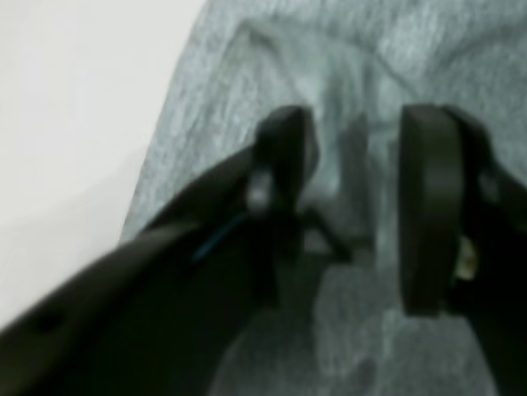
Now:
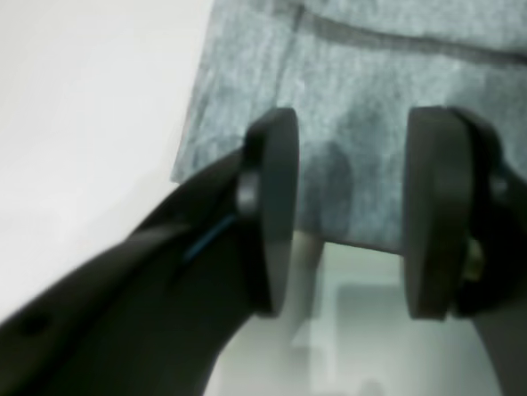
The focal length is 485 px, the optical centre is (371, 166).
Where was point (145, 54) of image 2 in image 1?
[42, 260]
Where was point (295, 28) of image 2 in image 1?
hidden
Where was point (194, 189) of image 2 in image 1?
on the gripper
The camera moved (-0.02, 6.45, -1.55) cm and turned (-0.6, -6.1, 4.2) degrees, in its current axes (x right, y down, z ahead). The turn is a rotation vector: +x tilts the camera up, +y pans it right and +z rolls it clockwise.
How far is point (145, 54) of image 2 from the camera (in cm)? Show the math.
In image 1: (42, 260)
Lens distortion: small
Corrected for the turn = (42, 260) rotated by (0.6, 6.1, -4.2) degrees = (120, 270)
Parallax in y = 270 - 54 = 216 px
Pixels from centre = 270 - 166 = 104 px
Depth = (focal length × move down - pixels from centre × move ahead) / parallax = (485 × 6.45 - 104 × (-1.55)) / 216 = (3128.25 - (-161.2)) / 216 = 3289.45 / 216 = 15.2 cm
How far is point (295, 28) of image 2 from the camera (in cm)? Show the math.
In image 1: hidden, so can't triangulate
Depth by eye ≈ 15.9 cm
